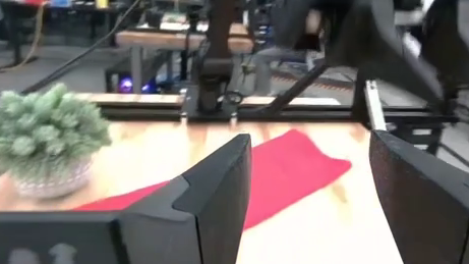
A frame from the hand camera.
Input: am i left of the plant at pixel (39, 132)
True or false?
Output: False
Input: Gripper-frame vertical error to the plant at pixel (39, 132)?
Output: Down by 4.9 inches
